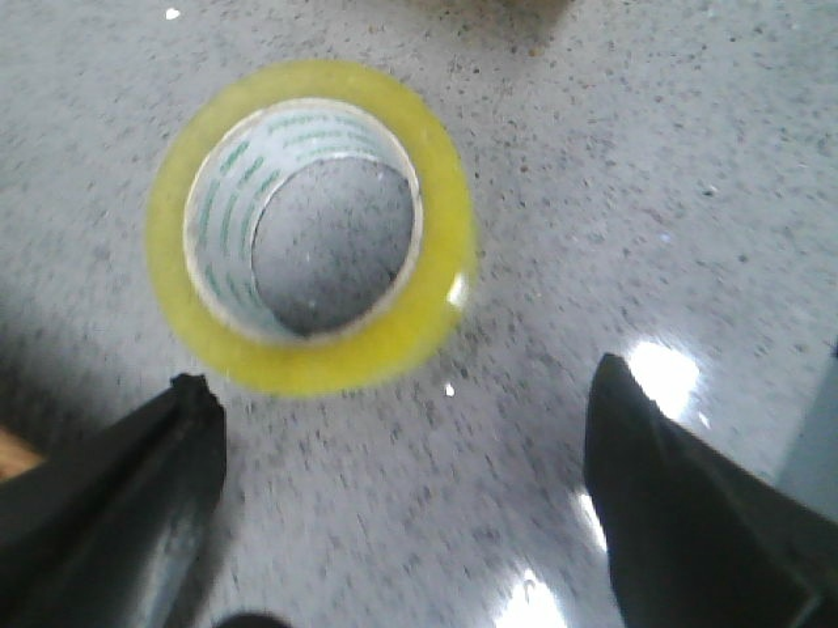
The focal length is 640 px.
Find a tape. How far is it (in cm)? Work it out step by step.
Pixel: (292, 117)
Endpoints: (283, 65), (333, 392)
Size in pixels = sqrt((333 - 283)**2 + (392 - 65)**2) = 331 px
True size ~ 11.4 cm
Distance from the camera = focal length * true size / size in pixels = 640 * 11.4 / 331 = 22.0 cm
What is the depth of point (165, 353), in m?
0.264
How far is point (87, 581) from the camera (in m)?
0.072
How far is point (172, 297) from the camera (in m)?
0.216
